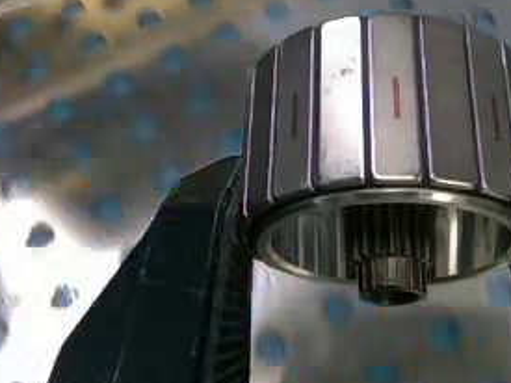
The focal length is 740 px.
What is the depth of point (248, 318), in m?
0.083
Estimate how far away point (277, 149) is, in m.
0.082
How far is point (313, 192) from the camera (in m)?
0.076
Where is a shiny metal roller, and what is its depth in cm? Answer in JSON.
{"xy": [393, 181], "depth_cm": 7.3}
